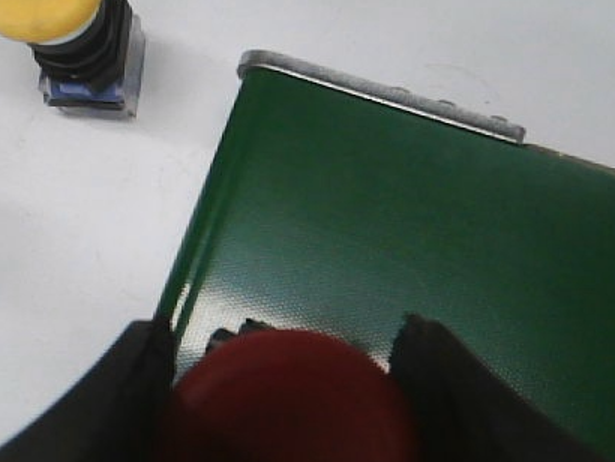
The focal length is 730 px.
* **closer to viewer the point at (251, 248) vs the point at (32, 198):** the point at (251, 248)
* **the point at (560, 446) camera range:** 88 millimetres
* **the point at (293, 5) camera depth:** 281 millimetres
